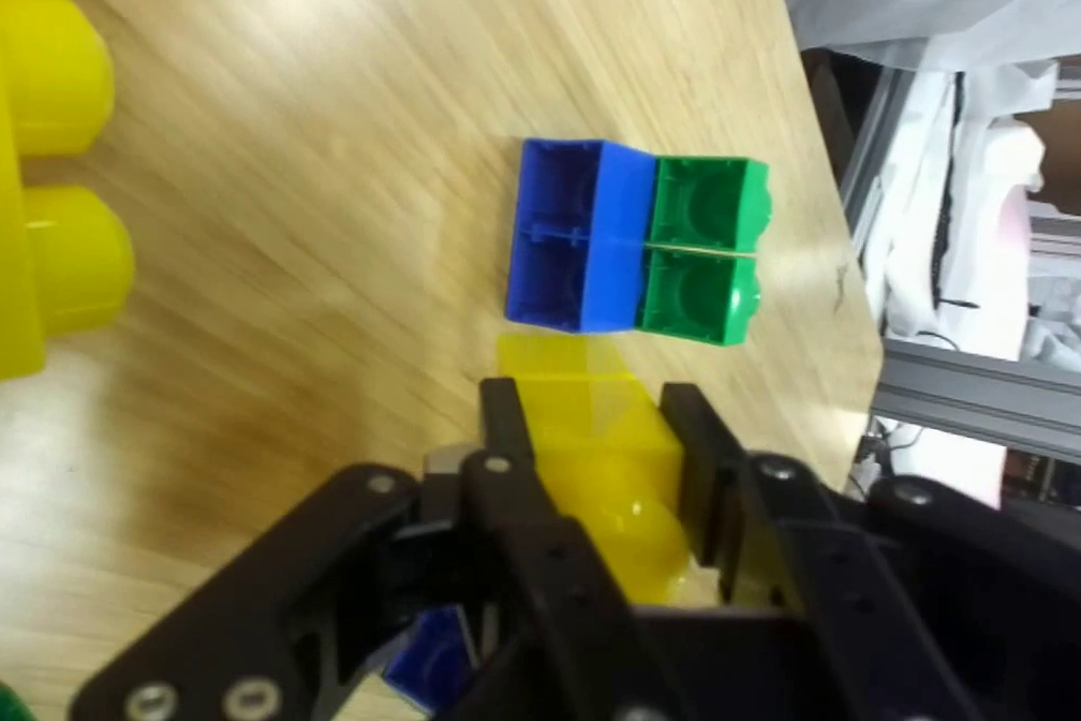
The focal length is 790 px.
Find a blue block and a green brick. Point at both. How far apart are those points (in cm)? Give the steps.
Blue block: at (583, 204), depth ≈ 25.8 cm
Green brick: at (712, 202), depth ≈ 26.8 cm
Gap across the image ≈ 4.6 cm
Depth gap = 26.8 − 25.8 = 1.0 cm
Straight-line distance = √(gap across the image² + depth gap²) = √(4.6² + 1.0²) = 4.7 cm
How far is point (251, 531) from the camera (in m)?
0.208
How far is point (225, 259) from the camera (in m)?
0.186
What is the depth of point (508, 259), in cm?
26.8
